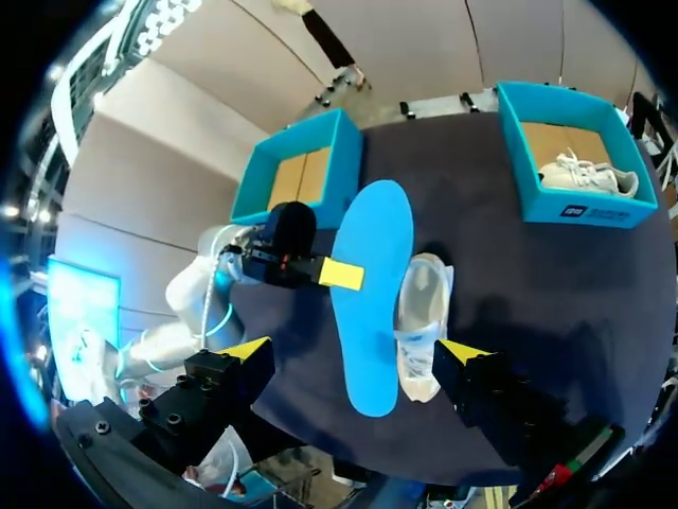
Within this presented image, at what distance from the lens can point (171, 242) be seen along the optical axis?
1.34 metres

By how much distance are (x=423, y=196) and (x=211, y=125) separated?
179.9 centimetres

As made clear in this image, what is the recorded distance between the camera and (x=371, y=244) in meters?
0.22

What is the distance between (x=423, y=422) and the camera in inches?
14.93

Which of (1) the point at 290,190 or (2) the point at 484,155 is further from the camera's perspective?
(1) the point at 290,190

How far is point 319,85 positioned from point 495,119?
2.24 m

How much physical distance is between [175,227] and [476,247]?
189.0cm

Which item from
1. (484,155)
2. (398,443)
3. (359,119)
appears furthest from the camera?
(359,119)

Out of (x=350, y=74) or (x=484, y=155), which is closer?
(x=484, y=155)

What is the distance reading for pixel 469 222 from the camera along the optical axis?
0.43 m

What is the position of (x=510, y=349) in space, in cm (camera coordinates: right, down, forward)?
(31.0, 17.5, 33.8)

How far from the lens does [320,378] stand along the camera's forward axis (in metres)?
0.52

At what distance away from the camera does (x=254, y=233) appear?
0.31 m

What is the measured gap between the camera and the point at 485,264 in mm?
398

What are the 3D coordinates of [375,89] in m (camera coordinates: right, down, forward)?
(0.162, -1.272, 1.297)

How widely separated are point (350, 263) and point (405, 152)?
0.45 m

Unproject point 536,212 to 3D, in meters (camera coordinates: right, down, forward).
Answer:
(0.348, -0.092, 0.313)

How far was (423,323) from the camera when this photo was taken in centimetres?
41.3

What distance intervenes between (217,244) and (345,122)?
439 millimetres

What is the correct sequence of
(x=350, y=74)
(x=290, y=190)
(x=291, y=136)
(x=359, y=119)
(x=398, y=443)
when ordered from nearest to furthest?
(x=398, y=443), (x=291, y=136), (x=290, y=190), (x=359, y=119), (x=350, y=74)

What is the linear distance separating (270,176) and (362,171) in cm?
37.5

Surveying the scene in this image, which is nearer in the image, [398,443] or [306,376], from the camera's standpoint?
[398,443]

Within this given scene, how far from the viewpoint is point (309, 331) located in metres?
0.56
